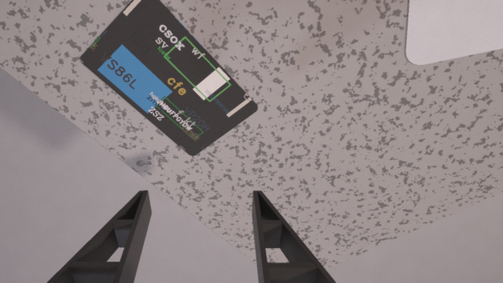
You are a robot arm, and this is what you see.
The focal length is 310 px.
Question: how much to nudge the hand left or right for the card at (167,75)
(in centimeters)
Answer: left by 2.1 centimeters

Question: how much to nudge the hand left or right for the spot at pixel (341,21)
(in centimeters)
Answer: right by 6.6 centimeters

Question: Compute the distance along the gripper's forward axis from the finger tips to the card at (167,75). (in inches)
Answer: approx. 2.3 inches

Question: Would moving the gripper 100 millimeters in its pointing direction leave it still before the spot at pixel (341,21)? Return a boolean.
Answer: false

